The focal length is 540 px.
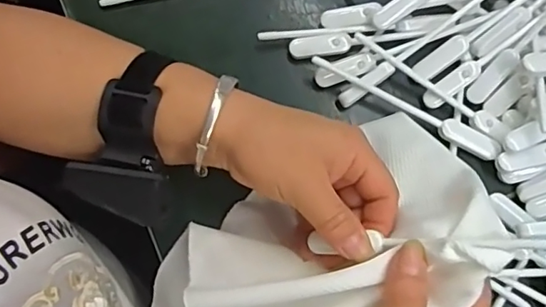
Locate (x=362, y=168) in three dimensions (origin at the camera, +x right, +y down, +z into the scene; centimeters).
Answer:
(5.1, 0.8, 31.0)

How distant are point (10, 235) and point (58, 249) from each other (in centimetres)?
3.2

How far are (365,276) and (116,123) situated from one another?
0.167 metres

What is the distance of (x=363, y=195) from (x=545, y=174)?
0.467ft

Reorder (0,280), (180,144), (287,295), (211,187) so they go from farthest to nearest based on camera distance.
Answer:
(211,187)
(180,144)
(287,295)
(0,280)

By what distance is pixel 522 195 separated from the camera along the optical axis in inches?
14.78

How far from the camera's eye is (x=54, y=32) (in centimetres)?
34.0

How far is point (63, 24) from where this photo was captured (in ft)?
1.131

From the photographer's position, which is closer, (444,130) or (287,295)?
(287,295)

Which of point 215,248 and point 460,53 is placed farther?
point 460,53

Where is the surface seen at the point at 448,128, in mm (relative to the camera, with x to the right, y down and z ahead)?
(122, -18, 378)

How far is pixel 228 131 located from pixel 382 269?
0.373 feet

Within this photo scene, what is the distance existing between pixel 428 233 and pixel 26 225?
0.217 meters

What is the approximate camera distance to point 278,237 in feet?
1.164

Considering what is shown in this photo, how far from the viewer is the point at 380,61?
0.384 meters

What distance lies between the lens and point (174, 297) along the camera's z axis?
0.370m

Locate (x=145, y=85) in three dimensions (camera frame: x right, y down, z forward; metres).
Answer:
(-0.076, -0.041, 0.319)

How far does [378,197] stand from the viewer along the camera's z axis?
315 mm

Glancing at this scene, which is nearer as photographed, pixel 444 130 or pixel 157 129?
pixel 157 129

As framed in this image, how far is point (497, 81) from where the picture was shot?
0.383 meters

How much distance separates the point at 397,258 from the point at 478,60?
172 millimetres

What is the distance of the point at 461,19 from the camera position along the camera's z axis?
0.383 metres

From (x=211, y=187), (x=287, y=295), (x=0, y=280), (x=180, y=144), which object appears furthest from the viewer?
(x=211, y=187)
